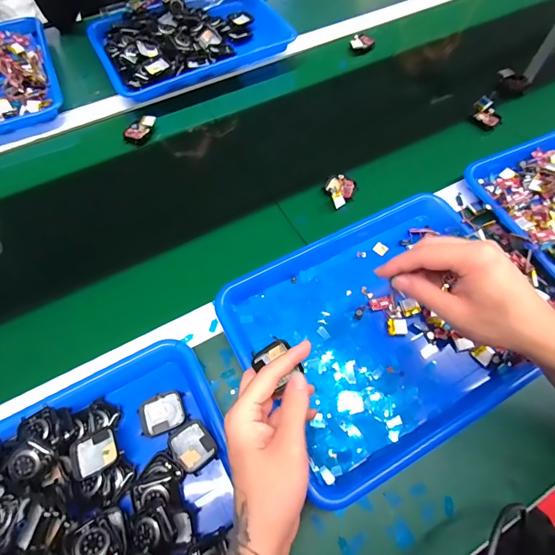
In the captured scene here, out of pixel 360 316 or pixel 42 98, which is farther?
pixel 42 98

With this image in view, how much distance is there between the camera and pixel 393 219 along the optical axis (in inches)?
18.82

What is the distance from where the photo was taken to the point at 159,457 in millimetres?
339

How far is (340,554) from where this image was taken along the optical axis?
316 millimetres

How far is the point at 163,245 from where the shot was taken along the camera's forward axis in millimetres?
1028

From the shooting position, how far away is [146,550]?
287 millimetres

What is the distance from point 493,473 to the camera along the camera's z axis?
360 millimetres

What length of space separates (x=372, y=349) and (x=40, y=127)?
616mm

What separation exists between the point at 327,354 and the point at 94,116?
21.47 inches

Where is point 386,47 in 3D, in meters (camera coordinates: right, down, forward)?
(0.383, -0.806, 1.224)

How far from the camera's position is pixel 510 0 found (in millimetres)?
995

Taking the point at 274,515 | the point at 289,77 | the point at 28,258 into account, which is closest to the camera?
the point at 274,515

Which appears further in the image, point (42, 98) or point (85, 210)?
point (85, 210)

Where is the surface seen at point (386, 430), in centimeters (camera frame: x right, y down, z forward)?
(11.1, 15.6, 35.5)

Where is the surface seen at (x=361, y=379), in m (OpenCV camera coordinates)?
(0.091, 0.111, 0.381)

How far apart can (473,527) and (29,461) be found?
0.405 m

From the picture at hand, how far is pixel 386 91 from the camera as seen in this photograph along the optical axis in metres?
1.400

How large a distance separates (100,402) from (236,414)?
0.618 ft

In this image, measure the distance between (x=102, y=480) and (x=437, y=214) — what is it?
48.3 centimetres

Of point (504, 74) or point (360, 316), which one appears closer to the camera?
point (360, 316)

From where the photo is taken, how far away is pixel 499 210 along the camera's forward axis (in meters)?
0.451

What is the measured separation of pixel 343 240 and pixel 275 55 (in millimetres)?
407

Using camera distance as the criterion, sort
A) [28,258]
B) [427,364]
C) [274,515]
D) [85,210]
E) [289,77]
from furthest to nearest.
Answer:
[85,210]
[28,258]
[289,77]
[427,364]
[274,515]
